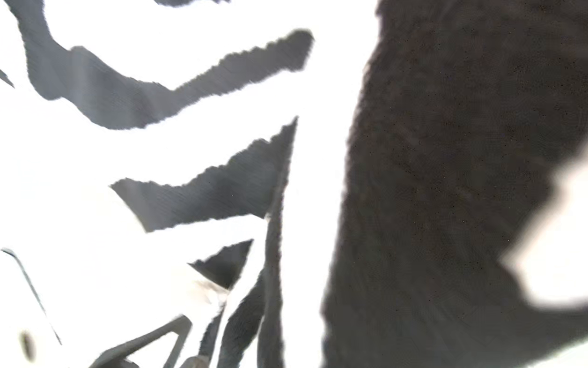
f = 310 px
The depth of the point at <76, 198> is 13.3 inches.
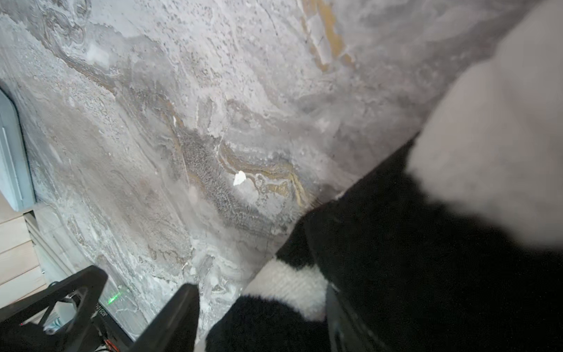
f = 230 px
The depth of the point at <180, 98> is 5.6 inches.
